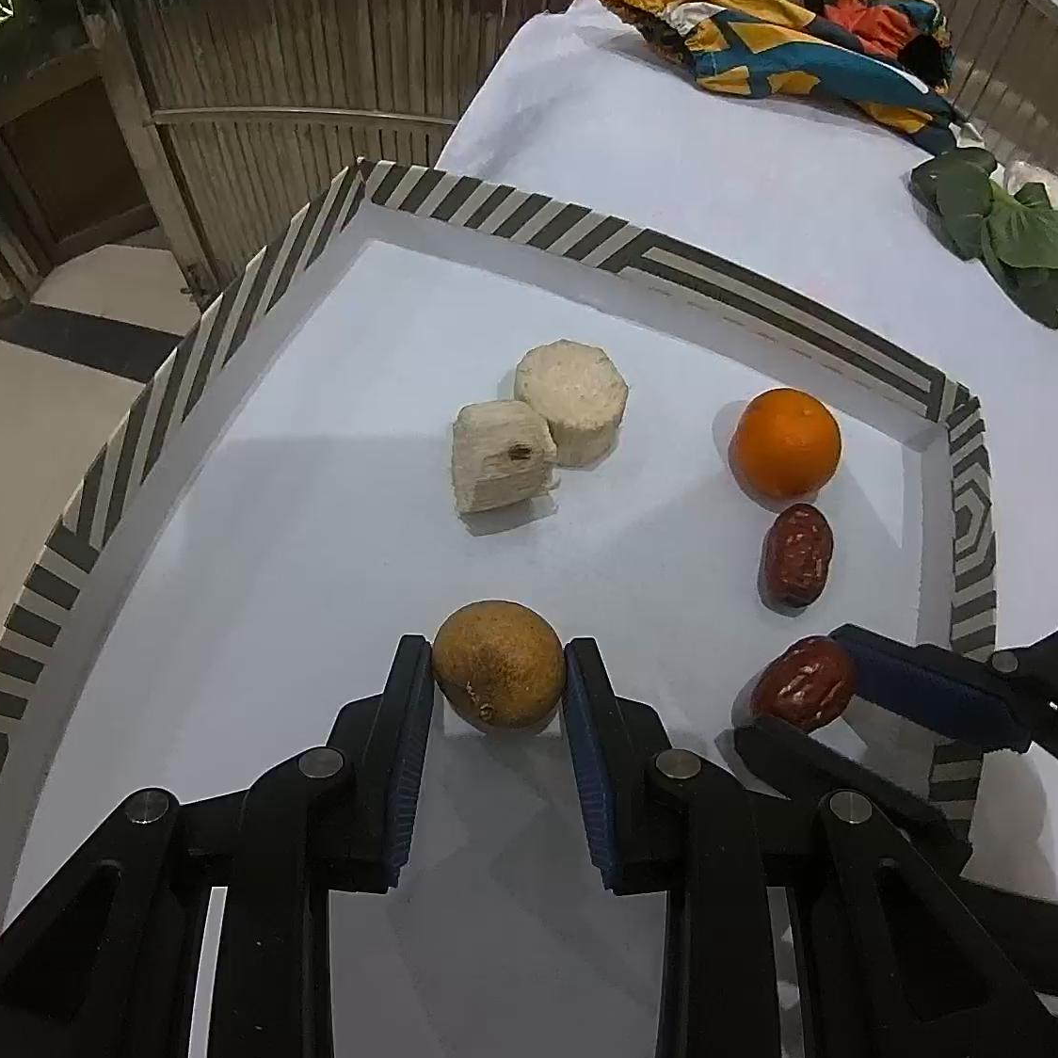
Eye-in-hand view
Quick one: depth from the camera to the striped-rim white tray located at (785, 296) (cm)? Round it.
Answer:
approx. 15 cm
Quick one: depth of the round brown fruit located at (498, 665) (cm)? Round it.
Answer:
approx. 11 cm
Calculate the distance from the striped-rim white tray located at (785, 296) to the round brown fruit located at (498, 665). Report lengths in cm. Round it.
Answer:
approx. 14 cm
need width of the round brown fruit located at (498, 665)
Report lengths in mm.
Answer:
approx. 26 mm
